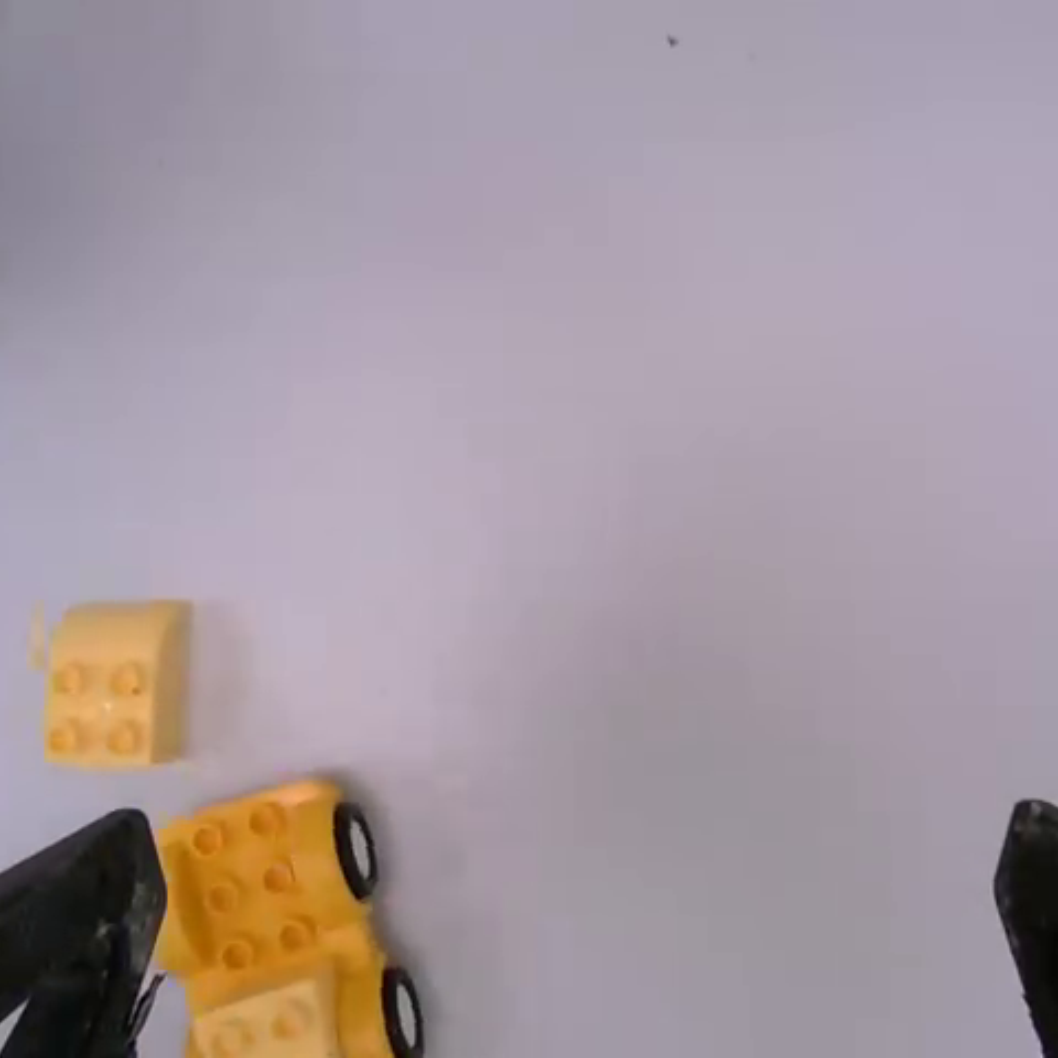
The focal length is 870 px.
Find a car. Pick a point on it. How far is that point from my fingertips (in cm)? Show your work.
Where the fingertips would meet: at (582, 856), depth ~ 9.5 cm
Car: at (267, 893), depth ~ 23.7 cm
Ahead = object depth - fingertip depth = 23.7 - 9.5 = 14.2 cm
Right of the fingertips ~ -8.6 cm
Down from the fingertips ~ 6.3 cm
Straight-line distance = sqrt(ahead**2 + right**2 + down**2) = sqrt(14.2**2 + (-8.6)**2 + 6.3**2) = 17.8 cm
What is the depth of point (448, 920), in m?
0.26
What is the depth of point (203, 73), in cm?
29.1
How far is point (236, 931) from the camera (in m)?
0.24
